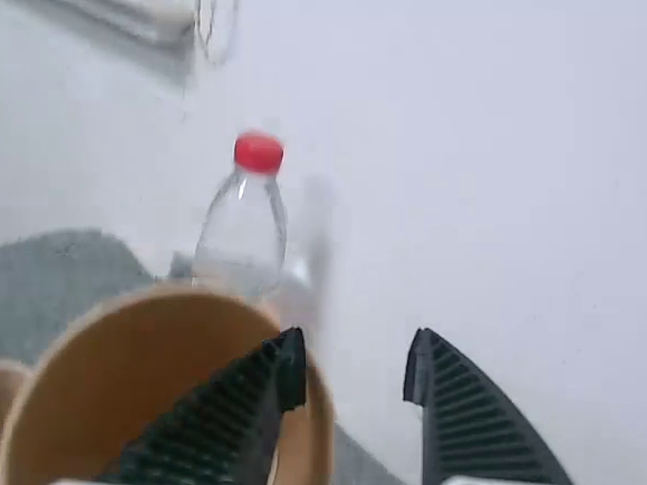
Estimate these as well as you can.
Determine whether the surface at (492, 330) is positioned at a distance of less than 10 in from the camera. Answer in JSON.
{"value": false}
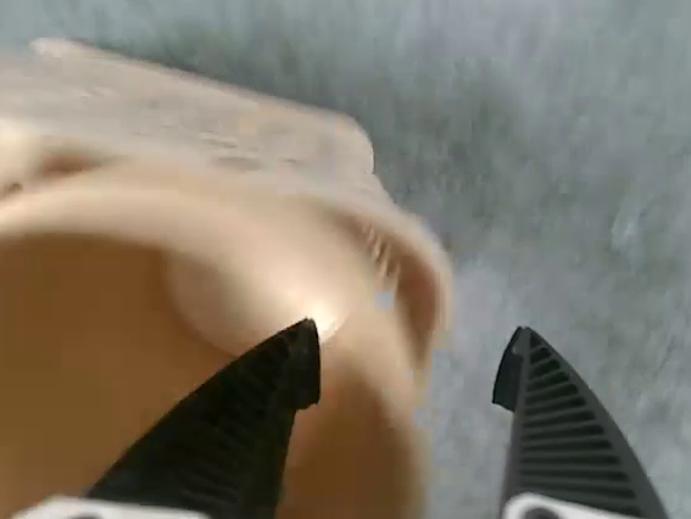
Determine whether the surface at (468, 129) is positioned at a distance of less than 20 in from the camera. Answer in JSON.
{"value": true}
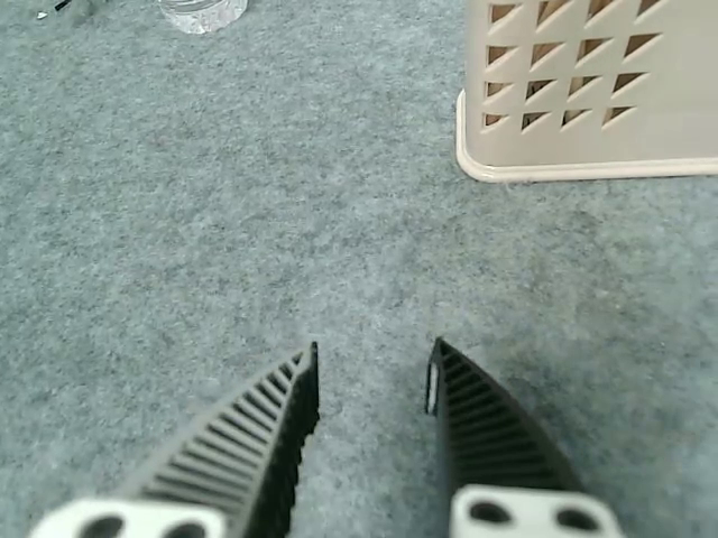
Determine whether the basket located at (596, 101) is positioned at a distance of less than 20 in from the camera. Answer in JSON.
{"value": true}
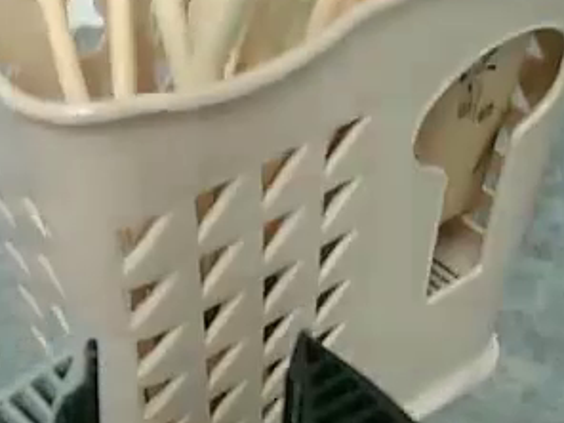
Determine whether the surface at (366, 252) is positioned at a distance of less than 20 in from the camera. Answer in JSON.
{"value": true}
